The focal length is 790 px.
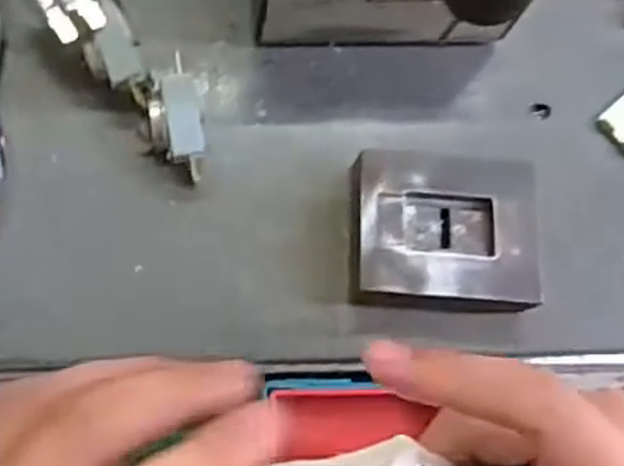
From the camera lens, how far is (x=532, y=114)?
0.410 metres

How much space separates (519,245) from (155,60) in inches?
7.51

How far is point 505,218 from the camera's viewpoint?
0.364 m

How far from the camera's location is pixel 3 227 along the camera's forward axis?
0.352 meters

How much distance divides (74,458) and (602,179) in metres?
0.300

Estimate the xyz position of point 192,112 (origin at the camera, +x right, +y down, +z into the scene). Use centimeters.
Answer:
(-5.4, -5.5, 35.2)

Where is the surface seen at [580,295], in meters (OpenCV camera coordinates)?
(0.124, 0.028, 0.387)

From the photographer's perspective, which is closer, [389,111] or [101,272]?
[101,272]

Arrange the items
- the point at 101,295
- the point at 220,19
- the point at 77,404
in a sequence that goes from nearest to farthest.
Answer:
1. the point at 77,404
2. the point at 101,295
3. the point at 220,19

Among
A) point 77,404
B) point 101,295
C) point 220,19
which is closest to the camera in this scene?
point 77,404

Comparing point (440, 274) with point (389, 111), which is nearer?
point (440, 274)

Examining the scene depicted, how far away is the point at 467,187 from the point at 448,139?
0.044 m

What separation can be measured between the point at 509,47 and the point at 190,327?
8.49 inches

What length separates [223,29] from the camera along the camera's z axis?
0.395m

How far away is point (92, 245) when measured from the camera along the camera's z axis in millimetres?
356

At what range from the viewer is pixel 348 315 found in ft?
1.216

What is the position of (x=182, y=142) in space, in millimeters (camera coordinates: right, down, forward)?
(-58, -41, 352)

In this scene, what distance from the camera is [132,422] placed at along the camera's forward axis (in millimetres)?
202

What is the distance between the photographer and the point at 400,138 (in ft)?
1.308

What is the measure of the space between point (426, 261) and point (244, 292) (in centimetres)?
8.2

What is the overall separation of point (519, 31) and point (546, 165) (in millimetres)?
72

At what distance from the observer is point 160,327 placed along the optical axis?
0.353 metres
